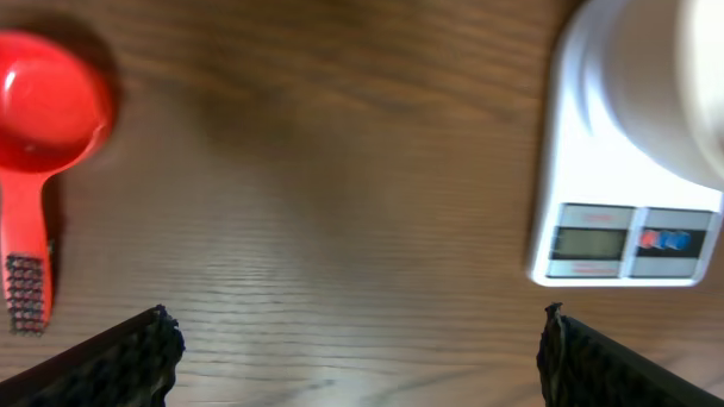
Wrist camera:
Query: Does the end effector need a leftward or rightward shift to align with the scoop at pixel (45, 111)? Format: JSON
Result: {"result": "left"}
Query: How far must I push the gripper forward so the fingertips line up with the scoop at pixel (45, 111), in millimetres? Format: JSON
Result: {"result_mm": 128}
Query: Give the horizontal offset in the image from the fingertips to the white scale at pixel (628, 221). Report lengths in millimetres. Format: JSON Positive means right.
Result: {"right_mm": 192}
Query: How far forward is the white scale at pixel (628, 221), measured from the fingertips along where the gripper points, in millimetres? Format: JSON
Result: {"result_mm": 171}
